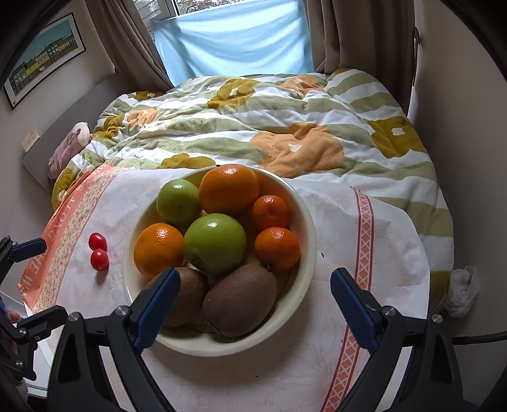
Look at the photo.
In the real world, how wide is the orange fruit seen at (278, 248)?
36 mm, roughly.
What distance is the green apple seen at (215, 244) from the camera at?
It's roughly 145 mm from the lens.
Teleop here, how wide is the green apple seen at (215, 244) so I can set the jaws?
Best guess: 52 mm.
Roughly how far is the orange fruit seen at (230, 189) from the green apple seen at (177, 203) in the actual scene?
That's roughly 60 mm.
